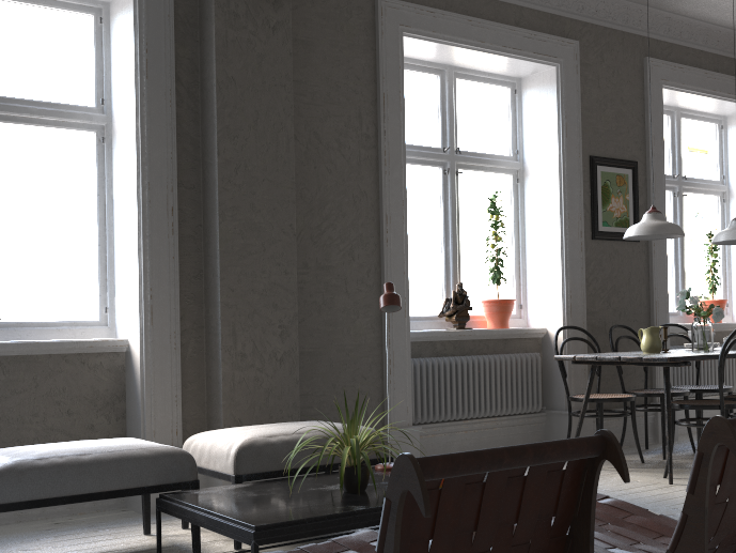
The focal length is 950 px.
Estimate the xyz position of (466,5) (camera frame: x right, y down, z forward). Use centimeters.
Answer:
(66, -179, 634)

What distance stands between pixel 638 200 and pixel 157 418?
4.08m

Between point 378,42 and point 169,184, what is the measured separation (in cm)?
168

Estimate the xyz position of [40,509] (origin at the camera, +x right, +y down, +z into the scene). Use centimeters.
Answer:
(-166, 118, 483)

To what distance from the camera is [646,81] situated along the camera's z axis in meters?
7.28

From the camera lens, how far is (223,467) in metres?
4.10

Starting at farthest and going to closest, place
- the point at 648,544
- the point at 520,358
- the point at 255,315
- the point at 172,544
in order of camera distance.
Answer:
the point at 520,358, the point at 255,315, the point at 172,544, the point at 648,544

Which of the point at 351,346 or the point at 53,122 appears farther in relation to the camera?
the point at 351,346

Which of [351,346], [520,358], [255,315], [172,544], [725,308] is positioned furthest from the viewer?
[725,308]

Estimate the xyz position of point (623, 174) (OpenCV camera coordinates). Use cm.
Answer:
(193, -77, 710)

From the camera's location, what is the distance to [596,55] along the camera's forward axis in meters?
7.02

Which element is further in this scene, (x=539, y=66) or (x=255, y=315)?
(x=539, y=66)

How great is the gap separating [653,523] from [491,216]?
4.18 m

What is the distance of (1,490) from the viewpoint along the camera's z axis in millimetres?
3501

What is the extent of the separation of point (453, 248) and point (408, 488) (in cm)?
512

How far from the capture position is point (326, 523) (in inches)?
126

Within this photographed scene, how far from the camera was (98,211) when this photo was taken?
529 cm

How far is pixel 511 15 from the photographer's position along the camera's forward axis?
6558 millimetres

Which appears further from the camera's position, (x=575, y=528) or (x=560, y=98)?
(x=560, y=98)

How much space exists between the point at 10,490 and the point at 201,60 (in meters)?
2.63

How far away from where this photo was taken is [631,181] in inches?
281

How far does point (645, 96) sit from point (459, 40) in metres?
1.86

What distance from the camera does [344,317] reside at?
567cm
